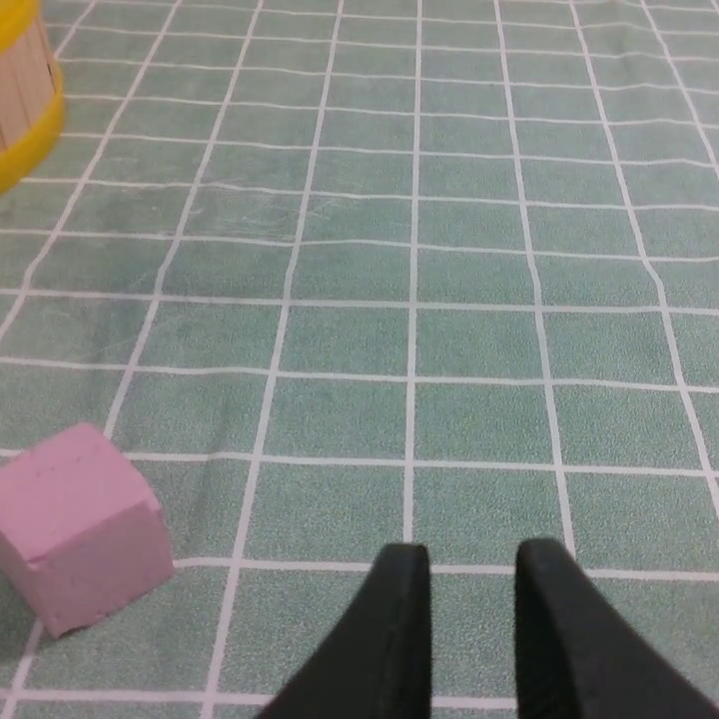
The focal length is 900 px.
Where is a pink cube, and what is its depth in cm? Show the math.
Pixel: (70, 524)
Opposite edges: (35, 445), (118, 609)
Size in the image = sqrt((118 - 35)**2 + (609 - 445)**2) = 184 px
True size ~ 5.0 cm
Distance = focal length * true size / size in the image = 900 * 5.0 / 184 = 24.5 cm
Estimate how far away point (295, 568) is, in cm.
26.5
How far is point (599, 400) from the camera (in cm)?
32.3
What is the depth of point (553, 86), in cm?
50.4
